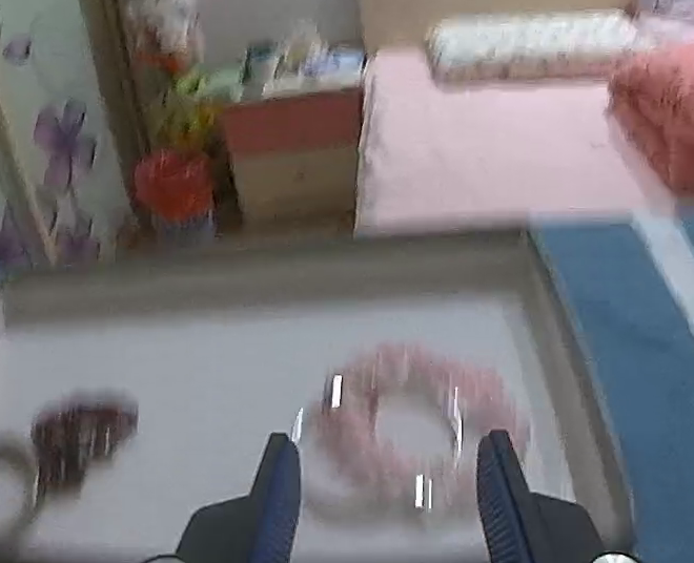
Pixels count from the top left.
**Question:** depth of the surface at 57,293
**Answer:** About 0.4 m.

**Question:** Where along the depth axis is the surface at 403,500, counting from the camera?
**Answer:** It's roughly 0.2 m from the lens.

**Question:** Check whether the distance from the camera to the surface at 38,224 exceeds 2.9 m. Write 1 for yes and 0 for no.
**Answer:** 0

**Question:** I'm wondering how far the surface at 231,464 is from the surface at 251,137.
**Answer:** I'd say 1.9 m.

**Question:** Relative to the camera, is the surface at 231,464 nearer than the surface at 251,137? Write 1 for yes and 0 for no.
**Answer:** 1

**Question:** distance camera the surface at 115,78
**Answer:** Somewhere near 2.2 m.

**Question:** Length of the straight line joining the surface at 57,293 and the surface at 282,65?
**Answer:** They're about 1.8 m apart.

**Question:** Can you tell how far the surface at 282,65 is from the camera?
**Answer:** About 2.0 m.

